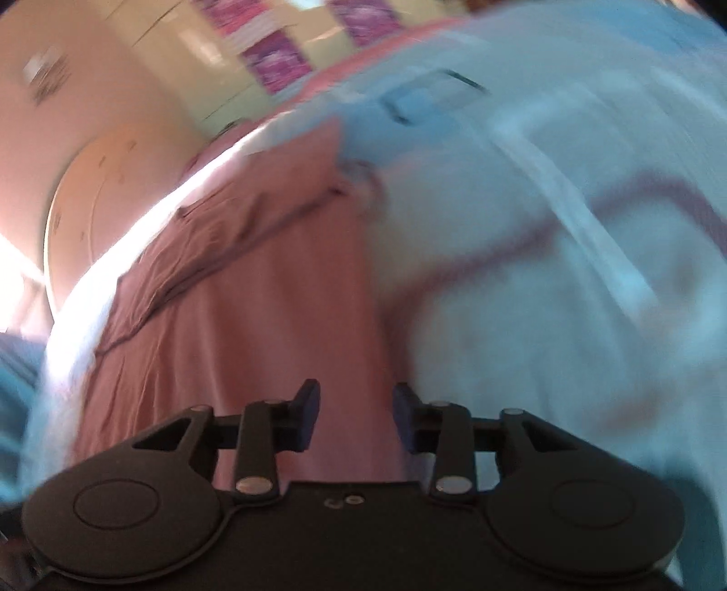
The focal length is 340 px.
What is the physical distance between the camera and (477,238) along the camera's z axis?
0.778 feet

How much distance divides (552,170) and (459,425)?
0.245 m

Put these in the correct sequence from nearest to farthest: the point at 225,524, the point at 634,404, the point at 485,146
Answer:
the point at 225,524 < the point at 634,404 < the point at 485,146

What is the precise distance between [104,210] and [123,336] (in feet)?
4.309

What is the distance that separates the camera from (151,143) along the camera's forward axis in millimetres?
1650

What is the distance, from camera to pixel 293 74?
2.085 m

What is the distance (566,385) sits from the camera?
0.522ft

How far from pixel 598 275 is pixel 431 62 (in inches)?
18.67

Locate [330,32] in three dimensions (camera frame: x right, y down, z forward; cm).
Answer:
(-22.3, -210.6, 184.7)

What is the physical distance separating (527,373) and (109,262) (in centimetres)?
111.9

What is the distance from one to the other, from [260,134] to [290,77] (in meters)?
2.109

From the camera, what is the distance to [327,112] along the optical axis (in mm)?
512

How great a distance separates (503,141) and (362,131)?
207 millimetres

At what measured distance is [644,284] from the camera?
0.503 ft

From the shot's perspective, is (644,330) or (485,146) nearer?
(644,330)

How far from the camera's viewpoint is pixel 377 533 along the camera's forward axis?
48 mm

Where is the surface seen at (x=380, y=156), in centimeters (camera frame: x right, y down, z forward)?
(2.3, -18.0, 35.0)

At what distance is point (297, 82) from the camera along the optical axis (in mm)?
2147

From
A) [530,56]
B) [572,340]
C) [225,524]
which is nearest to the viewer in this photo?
[225,524]

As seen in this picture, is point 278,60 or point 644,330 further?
point 278,60

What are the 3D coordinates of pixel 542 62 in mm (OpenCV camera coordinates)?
(239, -331, 300)

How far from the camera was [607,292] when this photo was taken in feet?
0.547

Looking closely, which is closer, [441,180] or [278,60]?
[441,180]
